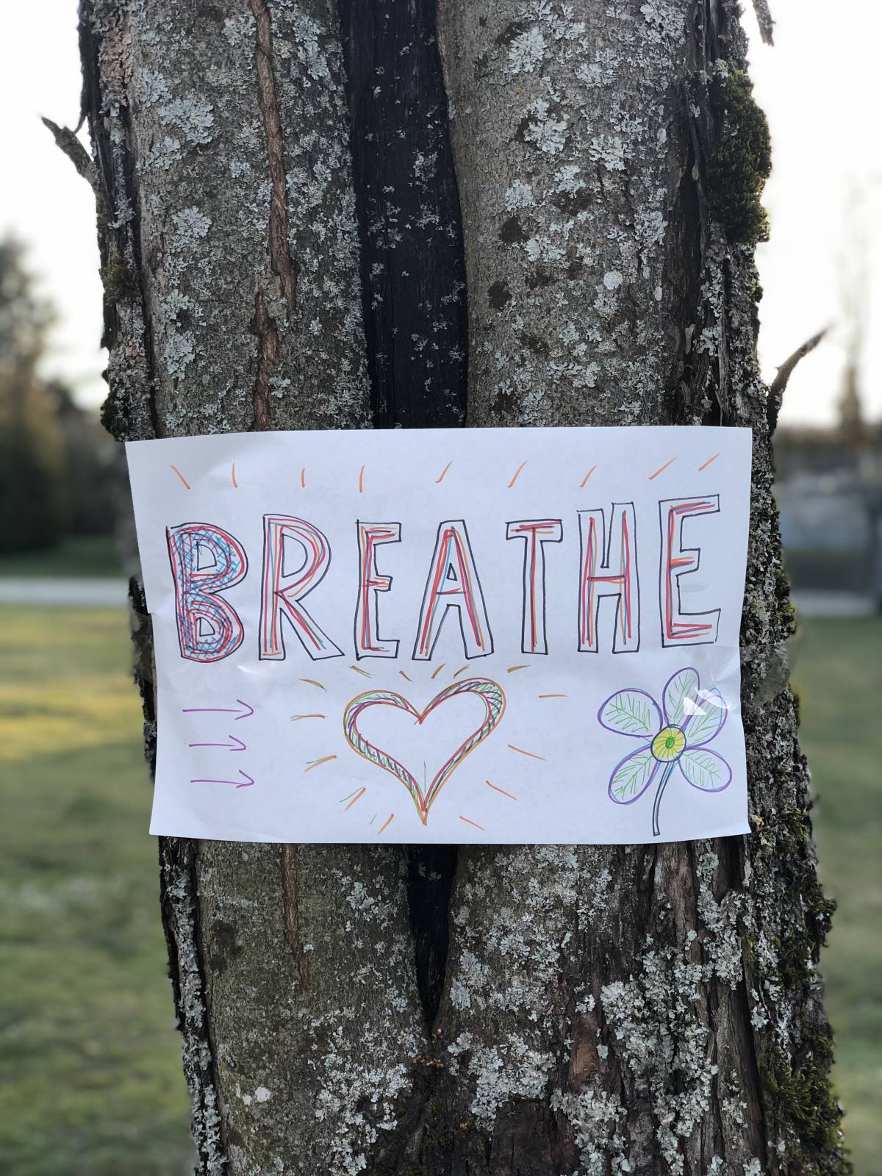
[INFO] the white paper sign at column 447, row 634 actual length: 26.5 centimetres
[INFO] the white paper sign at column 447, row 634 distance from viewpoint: 73.3 centimetres
